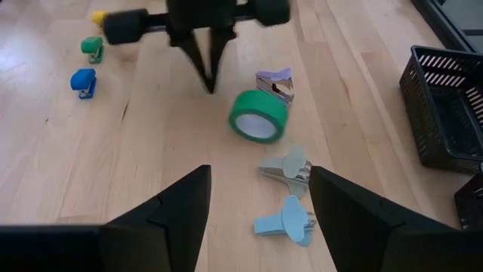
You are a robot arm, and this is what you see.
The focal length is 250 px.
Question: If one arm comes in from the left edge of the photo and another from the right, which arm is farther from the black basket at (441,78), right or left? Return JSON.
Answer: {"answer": "left"}

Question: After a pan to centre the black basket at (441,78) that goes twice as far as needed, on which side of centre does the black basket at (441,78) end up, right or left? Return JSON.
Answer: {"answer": "left"}

